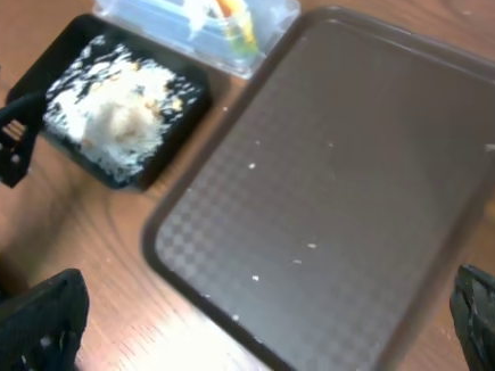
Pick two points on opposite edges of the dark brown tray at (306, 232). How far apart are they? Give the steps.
Real span ≈ 40.5 cm
Opposite edges: (242, 342), (428, 38)
Apparent span = √((428 - 242)² + (342 - 38)²) = 356 px
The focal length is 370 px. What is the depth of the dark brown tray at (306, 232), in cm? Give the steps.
Distance = focal length × real span / apparent span = 370 × 40.5 / 356 = 42.1 cm
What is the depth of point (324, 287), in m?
0.378
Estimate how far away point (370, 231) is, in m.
0.388
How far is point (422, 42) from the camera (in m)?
0.444
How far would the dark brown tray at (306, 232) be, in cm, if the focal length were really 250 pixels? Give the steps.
Distance = focal length × real span / apparent span = 250 × 40.5 / 356 = 28.4 cm
